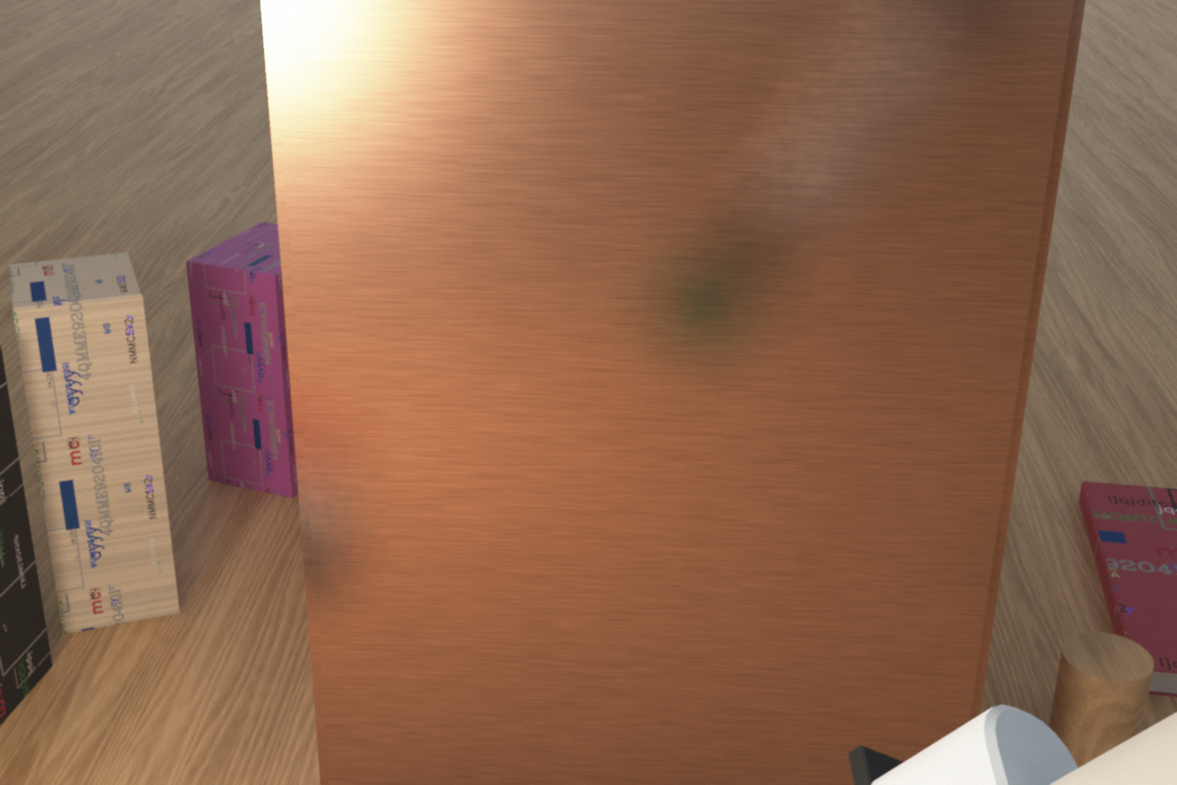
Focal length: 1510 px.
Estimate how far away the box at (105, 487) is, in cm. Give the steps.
Physical size ≈ 21.6 cm
Opposite edges: (70, 258), (126, 623)
Apparent size = √((126 - 70)² + (623 - 258)²) = 369 px
Depth = focal length × physical size / apparent size = 1510 × 21.6 / 369 = 88.4 cm
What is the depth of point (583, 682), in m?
0.718
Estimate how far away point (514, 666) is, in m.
0.716
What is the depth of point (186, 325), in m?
1.319
